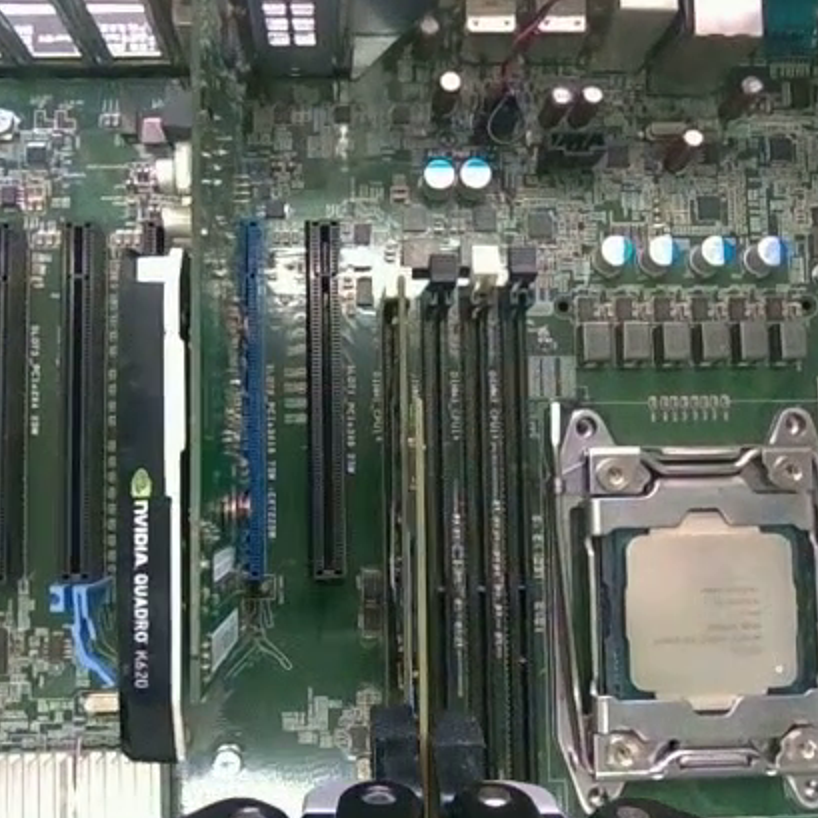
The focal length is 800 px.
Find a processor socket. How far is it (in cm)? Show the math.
Position in the image: (703, 657)
Edge pixels: (706, 449), (706, 777)
Size in the image = 777 − 449 = 328 px
Physical size ≈ 8.2 cm
Depth = focal length × physical size / size in the image = 800 × 8.2 / 328 = 20.0 cm
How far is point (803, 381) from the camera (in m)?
0.209
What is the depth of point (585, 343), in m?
0.203
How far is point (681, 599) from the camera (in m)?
0.197
